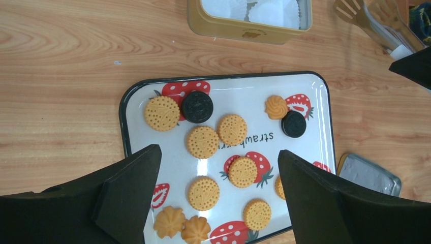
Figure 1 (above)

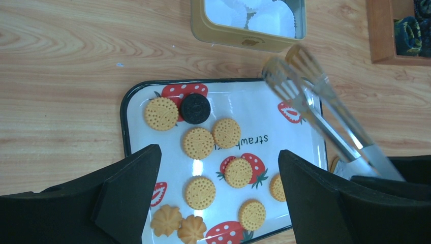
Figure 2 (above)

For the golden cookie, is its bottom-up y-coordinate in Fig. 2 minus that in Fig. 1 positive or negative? negative
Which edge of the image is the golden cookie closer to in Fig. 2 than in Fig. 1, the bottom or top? bottom
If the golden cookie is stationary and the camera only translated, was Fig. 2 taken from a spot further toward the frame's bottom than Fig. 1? no
